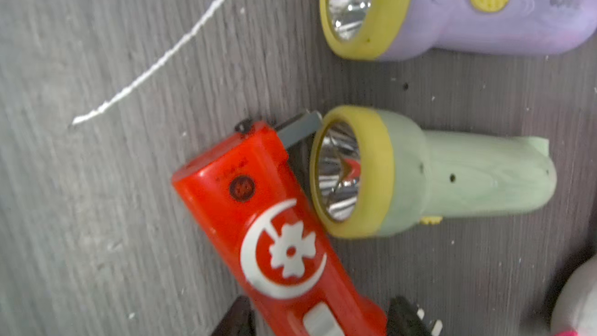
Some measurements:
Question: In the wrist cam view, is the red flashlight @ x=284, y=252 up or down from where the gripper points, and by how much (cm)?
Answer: 1.4 up

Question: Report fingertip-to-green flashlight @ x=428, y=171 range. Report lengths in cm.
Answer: 5.1

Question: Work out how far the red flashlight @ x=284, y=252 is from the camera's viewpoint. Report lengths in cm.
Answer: 9.6

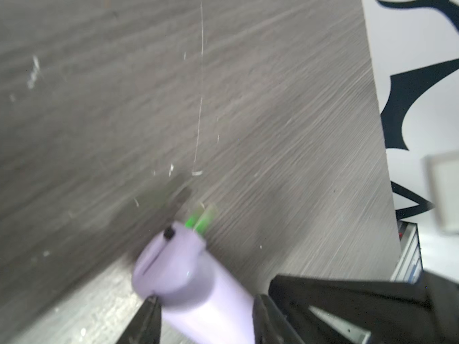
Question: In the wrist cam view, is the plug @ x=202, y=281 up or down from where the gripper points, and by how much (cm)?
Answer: 0.3 up

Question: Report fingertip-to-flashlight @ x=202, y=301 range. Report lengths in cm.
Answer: 0.5

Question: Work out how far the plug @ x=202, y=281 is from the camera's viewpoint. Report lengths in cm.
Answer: 10.3

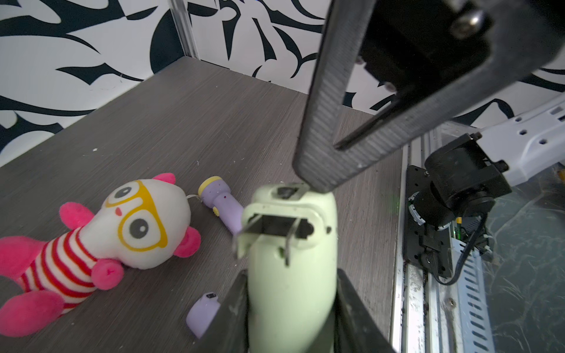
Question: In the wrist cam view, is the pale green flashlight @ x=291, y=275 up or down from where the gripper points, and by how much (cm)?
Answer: 2.9 up

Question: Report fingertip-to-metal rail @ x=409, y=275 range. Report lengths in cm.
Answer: 30.3

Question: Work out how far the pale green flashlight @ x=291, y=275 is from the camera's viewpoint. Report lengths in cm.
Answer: 6.6

